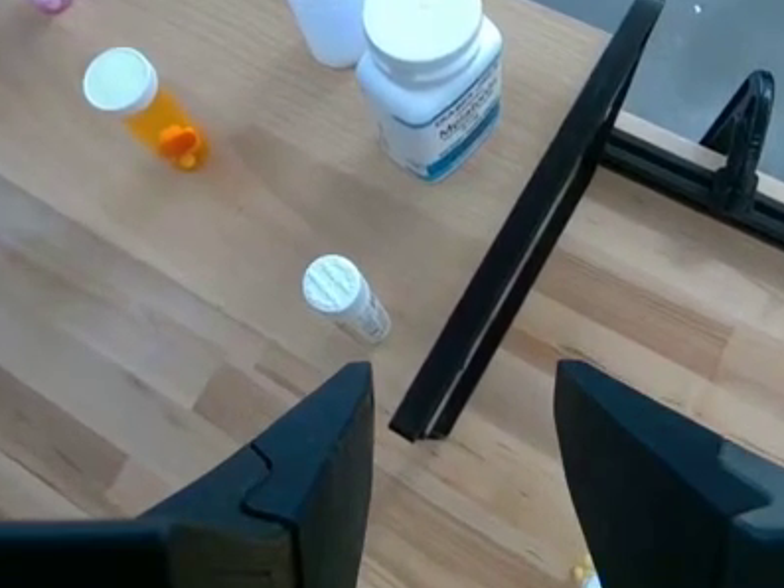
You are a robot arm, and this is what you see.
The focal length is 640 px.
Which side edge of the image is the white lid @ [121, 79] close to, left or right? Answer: left
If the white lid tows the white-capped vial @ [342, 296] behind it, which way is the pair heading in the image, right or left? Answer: left
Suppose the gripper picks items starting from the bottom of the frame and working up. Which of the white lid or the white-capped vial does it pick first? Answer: the white-capped vial
